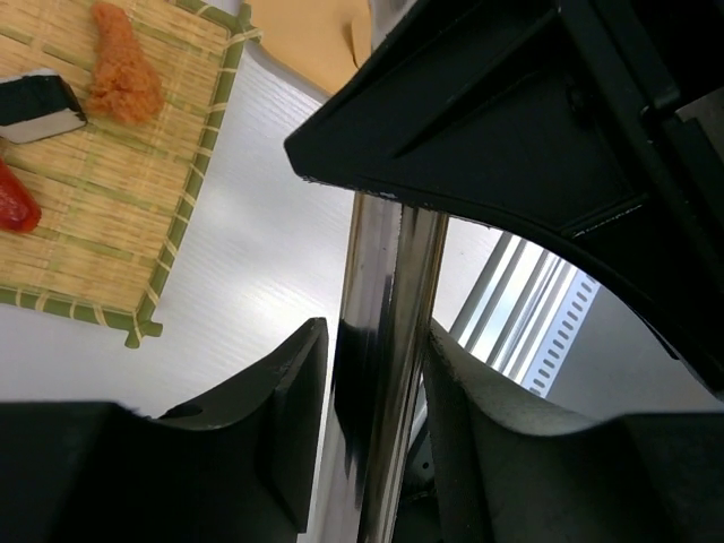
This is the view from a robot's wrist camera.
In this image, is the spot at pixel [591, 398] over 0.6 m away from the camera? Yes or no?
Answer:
no
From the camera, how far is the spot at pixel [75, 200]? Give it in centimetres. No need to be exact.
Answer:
~27 cm
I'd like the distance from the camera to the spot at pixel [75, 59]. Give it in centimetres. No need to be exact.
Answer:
~26 cm
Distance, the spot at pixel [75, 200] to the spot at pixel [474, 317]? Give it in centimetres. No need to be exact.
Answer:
~32 cm
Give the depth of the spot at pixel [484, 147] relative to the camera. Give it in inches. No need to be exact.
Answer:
~4 in
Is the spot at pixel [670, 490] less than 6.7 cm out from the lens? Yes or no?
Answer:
yes
